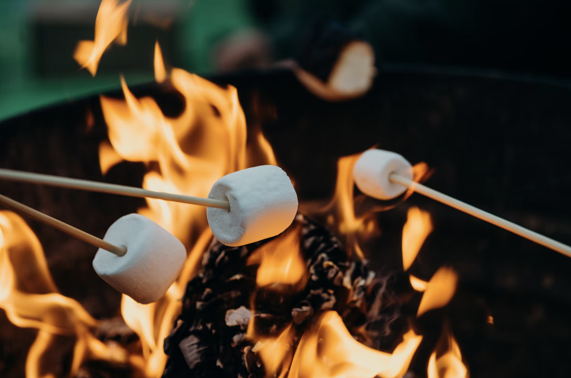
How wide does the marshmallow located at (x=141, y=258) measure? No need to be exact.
~1 inch

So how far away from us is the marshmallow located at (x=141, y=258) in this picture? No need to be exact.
~9 inches

